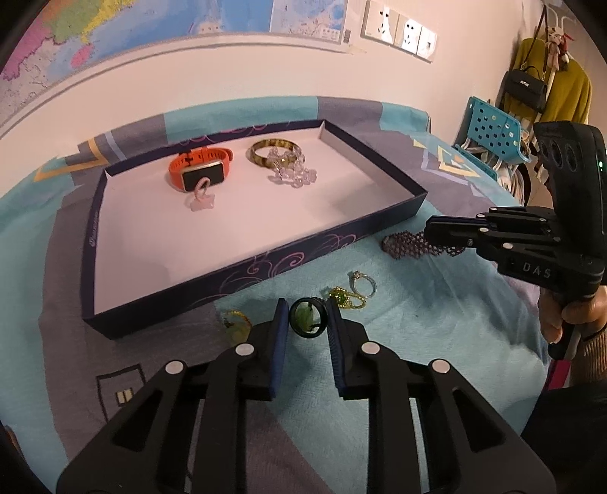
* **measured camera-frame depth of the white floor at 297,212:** 0.205 m
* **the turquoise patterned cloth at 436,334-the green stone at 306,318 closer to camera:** the green stone
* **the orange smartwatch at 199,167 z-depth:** 0.192 m
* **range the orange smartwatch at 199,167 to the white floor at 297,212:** 0.101 m
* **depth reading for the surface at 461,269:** 0.189 m
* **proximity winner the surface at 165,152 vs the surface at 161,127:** the surface at 165,152
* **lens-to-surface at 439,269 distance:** 0.185 m
